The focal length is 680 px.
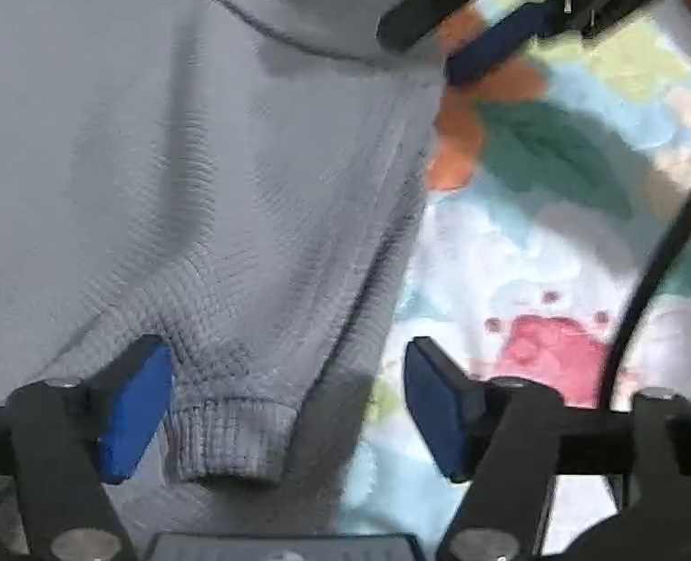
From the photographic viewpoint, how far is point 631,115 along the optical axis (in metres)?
0.34

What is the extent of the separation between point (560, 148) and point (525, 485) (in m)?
0.26

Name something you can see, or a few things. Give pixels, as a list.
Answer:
- shirt (56, 105)

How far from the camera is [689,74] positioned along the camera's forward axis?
0.39m

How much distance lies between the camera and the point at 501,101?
0.32m

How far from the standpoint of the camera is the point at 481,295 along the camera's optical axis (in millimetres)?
249

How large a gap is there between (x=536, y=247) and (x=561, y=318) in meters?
0.03

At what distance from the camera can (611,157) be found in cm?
31.5

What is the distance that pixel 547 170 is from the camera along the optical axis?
299 mm

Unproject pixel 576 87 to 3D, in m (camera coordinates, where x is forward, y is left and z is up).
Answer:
(0.347, -0.128, 0.102)

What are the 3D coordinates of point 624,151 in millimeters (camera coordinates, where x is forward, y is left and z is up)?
(319, -142, 61)

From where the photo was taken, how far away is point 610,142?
323mm

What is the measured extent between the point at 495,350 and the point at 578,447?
138 millimetres

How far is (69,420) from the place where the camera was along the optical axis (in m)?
0.09

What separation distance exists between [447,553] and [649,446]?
39mm
